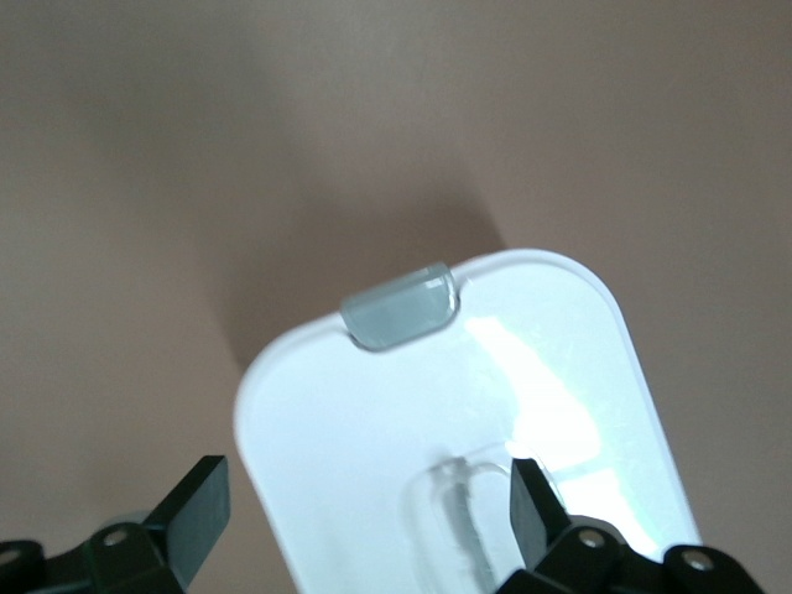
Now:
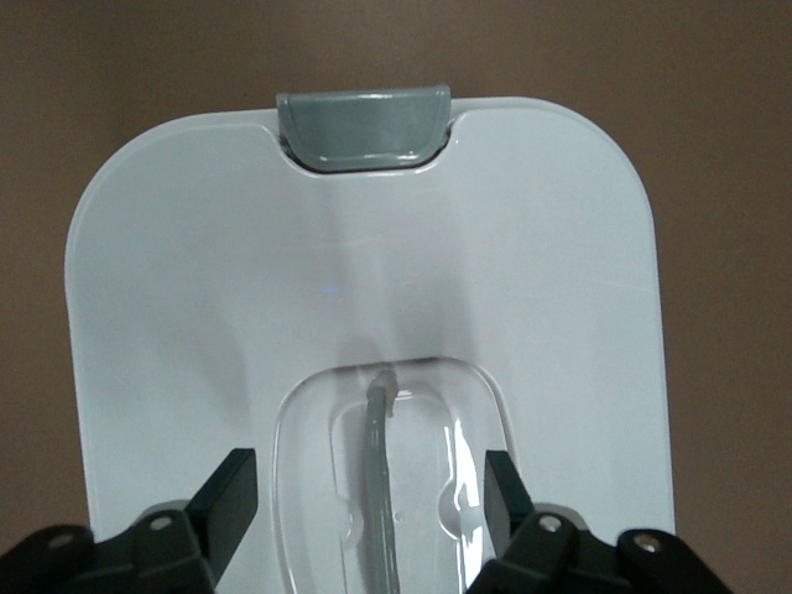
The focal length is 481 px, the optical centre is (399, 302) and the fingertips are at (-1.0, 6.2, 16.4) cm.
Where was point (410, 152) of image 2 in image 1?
[435, 322]
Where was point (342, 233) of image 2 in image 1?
[405, 384]
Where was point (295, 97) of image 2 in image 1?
[351, 308]
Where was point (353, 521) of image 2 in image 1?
[464, 558]
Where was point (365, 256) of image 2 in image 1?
[425, 395]
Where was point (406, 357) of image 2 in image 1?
[470, 450]
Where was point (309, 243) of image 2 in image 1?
[386, 397]
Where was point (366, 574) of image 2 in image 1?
[482, 590]
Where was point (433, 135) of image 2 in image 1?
[447, 306]
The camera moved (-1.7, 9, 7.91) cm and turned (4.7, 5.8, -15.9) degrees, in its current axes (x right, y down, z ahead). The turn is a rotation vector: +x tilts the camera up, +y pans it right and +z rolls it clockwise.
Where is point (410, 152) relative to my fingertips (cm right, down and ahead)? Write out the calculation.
Match in image 1: (435, 322)
Lens distortion: small
Without the rotation = (435, 322) rotated by (-4.7, -5.8, 15.9) degrees = (375, 364)
Disparity in y = 364 − 152 = 212 px
Pixels from centre = 364 − 302 = 62 px
Depth = (focal length × move down − pixels from centre × move ahead) ÷ disparity = (481 × 9 − 62 × 7.91) ÷ 212 = (4329 − 490.42) ÷ 212 = 3838.58 ÷ 212 = 18.1 cm
Right of the camera = (x − centre x) × depth ÷ focal length = (410 − 399) × 18.1 ÷ 481 = 0.4 cm
Down from the camera = (y − centre y) × depth ÷ focal length = (152 − 302) × 18.1 ÷ 481 = -5.6 cm
Offset = (right, down, depth) − fingertips = (0.4, -5.6, 18.1) − (-1.0, 6.2, 16.4) = (1.4, -11.8, 1.7) cm
Between the fingers? no
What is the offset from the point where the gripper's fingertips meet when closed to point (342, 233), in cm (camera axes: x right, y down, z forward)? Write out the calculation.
Match in image 1: (405, 384)
Lens distortion: small
Without the rotation = (405, 384) rotated by (-4.7, -5.8, 15.9) degrees = (328, 417)
Disparity in y = 417 − 233 = 184 px
Pixels from centre = 417 − 302 = 115 px
Depth = (focal length × move down − pixels from centre × move ahead) ÷ disparity = (481 × 9 − 115 × 7.91) ÷ 184 = (4329 − 909.65) ÷ 184 = 3419.35 ÷ 184 = 18.6 cm
Right of the camera = (x − centre x) × depth ÷ focal length = (342 − 399) × 18.6 ÷ 481 = -2.2 cm
Down from the camera = (y − centre y) × depth ÷ focal length = (233 − 302) × 18.6 ÷ 481 = -2.7 cm
Offset = (right, down, depth) − fingertips = (-2.2, -2.7, 18.6) − (-1.0, 6.2, 16.4) = (-1.2, -8.9, 2.2) cm
Between the fingers? no
